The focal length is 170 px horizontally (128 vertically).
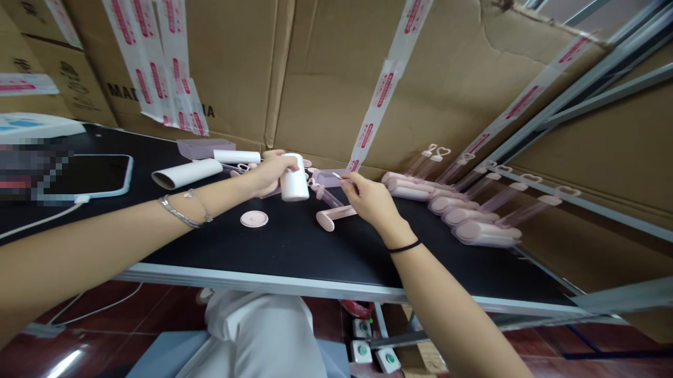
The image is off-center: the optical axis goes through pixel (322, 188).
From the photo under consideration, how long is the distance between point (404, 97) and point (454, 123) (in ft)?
0.54

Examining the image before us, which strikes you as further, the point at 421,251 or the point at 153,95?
the point at 153,95

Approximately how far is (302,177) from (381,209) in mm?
137

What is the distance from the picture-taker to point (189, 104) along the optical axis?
0.40 meters

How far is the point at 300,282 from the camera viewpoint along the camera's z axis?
19.2 centimetres

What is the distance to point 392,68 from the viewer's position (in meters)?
0.35

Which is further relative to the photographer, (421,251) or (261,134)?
(261,134)

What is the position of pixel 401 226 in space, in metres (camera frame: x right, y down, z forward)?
(0.109, 0.070, 0.228)

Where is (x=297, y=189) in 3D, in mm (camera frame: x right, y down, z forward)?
(-38, 4, 258)

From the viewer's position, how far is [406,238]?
219 mm

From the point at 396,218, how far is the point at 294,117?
393mm

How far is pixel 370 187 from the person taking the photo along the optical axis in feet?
0.80

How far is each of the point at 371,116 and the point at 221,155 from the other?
0.38 m

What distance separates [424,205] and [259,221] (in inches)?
17.30

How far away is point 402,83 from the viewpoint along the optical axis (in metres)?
0.37

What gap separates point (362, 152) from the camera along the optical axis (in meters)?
0.48

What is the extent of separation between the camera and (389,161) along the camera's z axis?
50.0cm

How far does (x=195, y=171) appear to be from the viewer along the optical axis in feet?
0.97

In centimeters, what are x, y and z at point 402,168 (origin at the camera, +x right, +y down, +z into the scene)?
(24.9, -7.8, 51.4)

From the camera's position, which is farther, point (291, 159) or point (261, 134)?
point (261, 134)

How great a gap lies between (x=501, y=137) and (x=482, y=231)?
358mm
